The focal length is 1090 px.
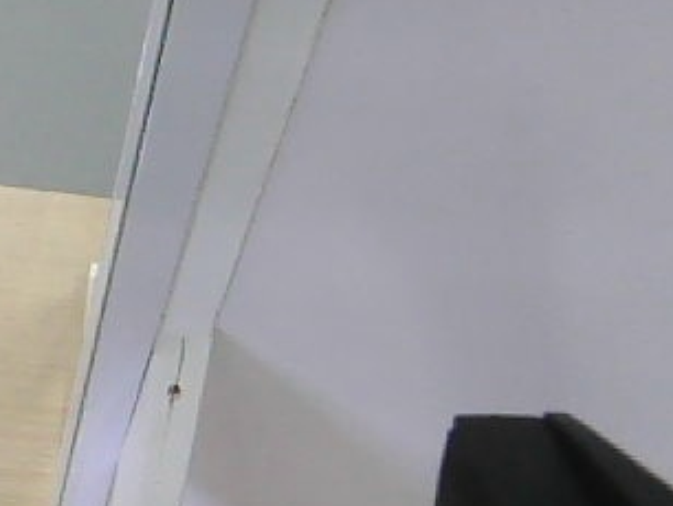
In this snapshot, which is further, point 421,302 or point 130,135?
point 421,302

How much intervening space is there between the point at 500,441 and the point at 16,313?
118.6 cm

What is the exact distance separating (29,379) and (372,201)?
765 mm

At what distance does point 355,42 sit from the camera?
0.452 m

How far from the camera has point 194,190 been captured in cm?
49.9

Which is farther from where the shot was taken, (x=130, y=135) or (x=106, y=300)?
(x=106, y=300)

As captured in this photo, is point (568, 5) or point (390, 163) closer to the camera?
point (568, 5)

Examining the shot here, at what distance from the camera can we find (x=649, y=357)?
659mm

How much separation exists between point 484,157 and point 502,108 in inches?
1.23

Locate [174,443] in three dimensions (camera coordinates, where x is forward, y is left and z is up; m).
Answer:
(0.615, 0.091, -0.107)

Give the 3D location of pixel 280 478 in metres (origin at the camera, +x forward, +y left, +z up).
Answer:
(0.738, 0.038, -0.150)

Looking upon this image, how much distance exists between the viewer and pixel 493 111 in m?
0.492

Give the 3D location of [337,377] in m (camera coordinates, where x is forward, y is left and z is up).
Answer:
(0.651, 0.000, -0.073)

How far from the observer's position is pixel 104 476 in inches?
27.63

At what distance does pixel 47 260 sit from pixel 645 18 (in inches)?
37.95

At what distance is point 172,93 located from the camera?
0.447m

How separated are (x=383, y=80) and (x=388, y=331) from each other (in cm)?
18.9

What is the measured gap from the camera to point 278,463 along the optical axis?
72.2 centimetres

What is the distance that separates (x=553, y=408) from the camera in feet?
2.293

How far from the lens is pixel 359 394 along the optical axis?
2.189 ft

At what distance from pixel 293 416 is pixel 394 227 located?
18.0 cm

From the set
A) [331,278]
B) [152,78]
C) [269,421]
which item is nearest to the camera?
[152,78]

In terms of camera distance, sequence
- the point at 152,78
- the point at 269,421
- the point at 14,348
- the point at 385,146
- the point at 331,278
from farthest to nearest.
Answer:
the point at 14,348 > the point at 269,421 > the point at 331,278 > the point at 385,146 > the point at 152,78
